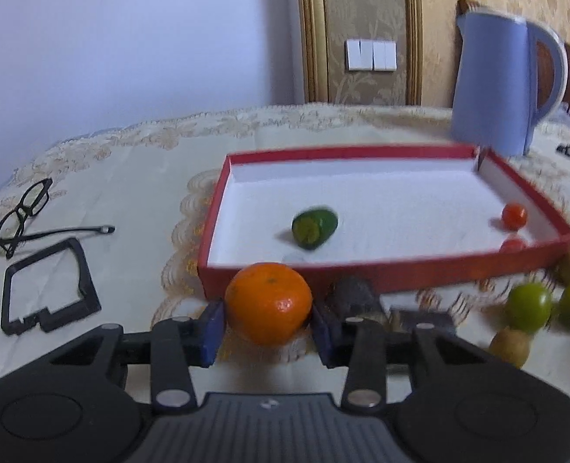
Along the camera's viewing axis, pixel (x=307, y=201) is 12.2 inches out.
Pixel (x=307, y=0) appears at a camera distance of 27.4 inches.
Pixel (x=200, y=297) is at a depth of 8.4 inches.
